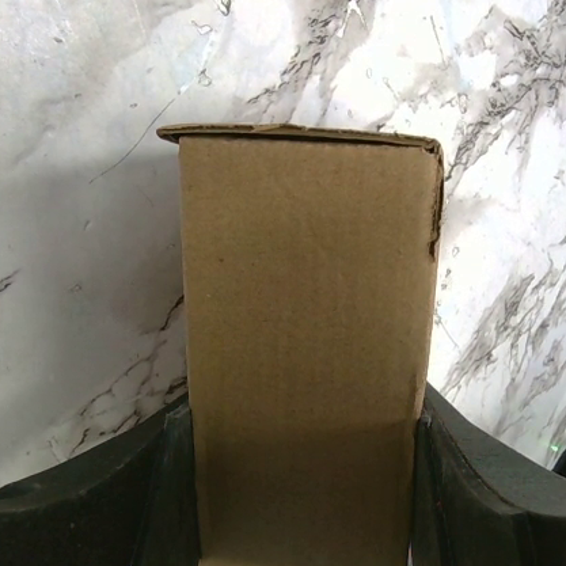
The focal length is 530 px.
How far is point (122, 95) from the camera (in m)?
0.144
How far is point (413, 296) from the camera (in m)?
0.102
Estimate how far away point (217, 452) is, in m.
0.115
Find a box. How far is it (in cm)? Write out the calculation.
Position in the image: (303, 304)
Endpoints: (189, 384), (425, 384)
Size in pixels = 425 - 189 = 236 px
Physical size ≈ 4.9 cm
Depth = focal length · physical size / size in pixels = 530 · 4.9 / 236 = 11.0 cm
